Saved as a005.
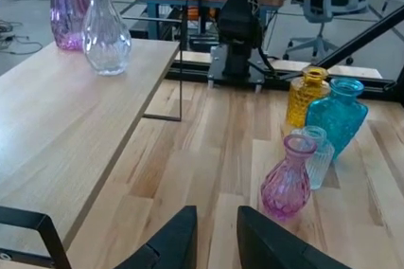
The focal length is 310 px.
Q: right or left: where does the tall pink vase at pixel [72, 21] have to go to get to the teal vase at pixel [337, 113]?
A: right
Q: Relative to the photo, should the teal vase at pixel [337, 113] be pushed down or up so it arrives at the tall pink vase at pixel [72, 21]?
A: up
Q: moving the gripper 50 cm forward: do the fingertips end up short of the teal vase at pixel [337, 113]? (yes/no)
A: No.
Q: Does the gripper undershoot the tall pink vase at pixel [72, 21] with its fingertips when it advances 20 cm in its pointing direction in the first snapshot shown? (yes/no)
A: Yes.
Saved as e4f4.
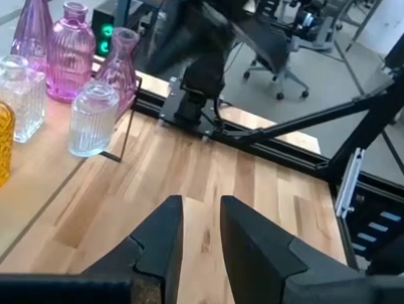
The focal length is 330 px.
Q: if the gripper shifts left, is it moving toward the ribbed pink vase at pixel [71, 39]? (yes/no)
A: Yes.
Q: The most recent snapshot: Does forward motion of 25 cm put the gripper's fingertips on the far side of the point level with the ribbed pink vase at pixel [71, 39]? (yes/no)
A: No.
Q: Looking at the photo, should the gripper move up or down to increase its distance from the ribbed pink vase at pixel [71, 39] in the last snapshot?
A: down
